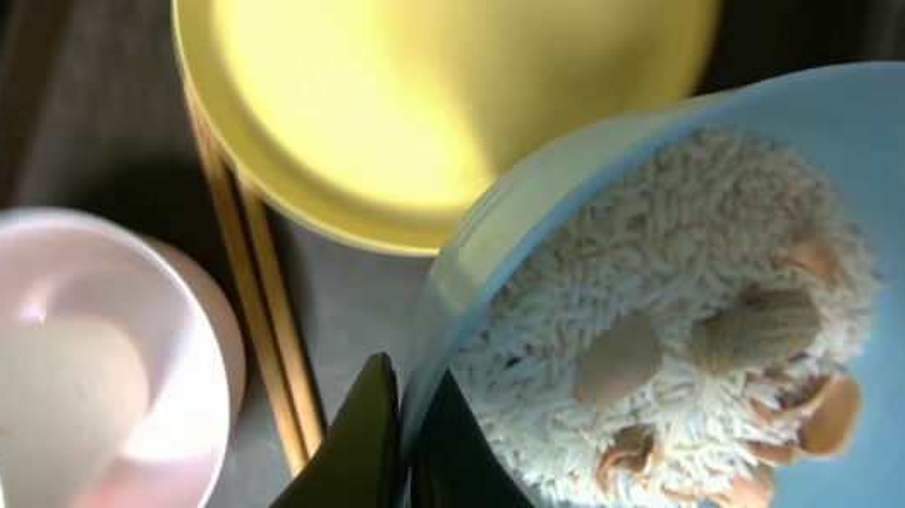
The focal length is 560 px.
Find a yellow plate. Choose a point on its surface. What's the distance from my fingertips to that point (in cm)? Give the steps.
Where the fingertips would meet: pixel (397, 401), depth ≈ 9.5 cm
Yellow plate: pixel (421, 26), depth ≈ 21.3 cm
Forward = object depth - fingertip depth = 21.3 - 9.5 = 11.8 cm
Right of the fingertips ≈ 0.9 cm
Down from the fingertips ≈ -10.0 cm
Straight-line distance = √(forward² + right² + down²) = √(11.8² + 0.9² + (-10.0)²) = 15.5 cm
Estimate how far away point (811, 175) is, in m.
0.120
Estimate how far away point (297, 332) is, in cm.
21.9
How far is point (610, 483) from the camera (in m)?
0.127
